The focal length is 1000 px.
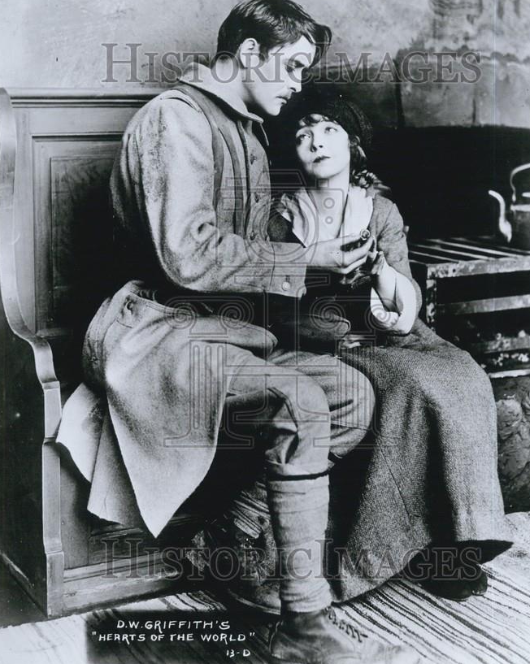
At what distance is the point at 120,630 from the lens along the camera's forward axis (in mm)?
2606

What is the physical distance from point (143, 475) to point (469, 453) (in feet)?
2.72

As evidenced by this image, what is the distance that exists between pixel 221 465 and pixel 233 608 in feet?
1.24

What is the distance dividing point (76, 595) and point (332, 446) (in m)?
0.77

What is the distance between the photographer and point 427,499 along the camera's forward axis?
258 cm

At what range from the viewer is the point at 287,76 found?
2558mm

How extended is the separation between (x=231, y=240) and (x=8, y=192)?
0.60m

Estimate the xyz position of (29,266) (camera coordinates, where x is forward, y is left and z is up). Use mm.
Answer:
(2655, 620, 171)

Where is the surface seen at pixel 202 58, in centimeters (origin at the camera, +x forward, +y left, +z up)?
(263, 16, 72)

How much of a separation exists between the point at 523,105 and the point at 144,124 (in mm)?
1024

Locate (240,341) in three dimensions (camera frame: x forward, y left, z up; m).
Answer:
(2.51, 0.06, -0.02)

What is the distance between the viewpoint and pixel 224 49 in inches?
101

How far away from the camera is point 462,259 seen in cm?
273

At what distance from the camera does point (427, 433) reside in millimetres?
2562

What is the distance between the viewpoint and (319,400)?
8.08 ft

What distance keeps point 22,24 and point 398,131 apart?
1042mm

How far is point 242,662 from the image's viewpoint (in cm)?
254

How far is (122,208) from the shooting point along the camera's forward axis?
251 centimetres
